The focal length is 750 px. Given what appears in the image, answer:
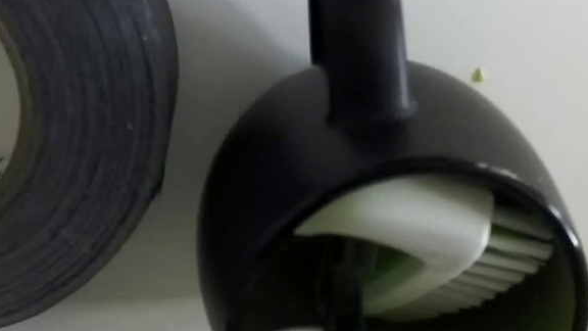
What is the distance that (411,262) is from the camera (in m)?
0.186

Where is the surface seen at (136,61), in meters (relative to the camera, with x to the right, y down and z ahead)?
(-0.042, -0.027, 0.207)

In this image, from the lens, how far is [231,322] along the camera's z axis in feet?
0.555

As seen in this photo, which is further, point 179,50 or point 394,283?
point 179,50

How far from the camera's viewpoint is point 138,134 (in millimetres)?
213

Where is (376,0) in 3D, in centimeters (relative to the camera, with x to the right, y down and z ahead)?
(1.9, -3.8, 17.4)

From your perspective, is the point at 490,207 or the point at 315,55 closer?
the point at 490,207

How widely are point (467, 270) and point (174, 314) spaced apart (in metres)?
0.142

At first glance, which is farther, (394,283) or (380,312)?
(380,312)

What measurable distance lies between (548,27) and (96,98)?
15.6 cm

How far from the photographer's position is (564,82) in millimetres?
271

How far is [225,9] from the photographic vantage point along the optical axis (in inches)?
9.95

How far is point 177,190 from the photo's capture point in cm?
27.3

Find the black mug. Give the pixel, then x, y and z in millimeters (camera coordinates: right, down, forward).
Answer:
(305, 155), at (3, -2, 175)

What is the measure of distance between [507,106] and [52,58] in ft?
0.515

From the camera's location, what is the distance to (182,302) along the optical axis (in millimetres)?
288

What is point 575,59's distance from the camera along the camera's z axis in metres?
0.268

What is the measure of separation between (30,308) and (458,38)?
16.6 centimetres
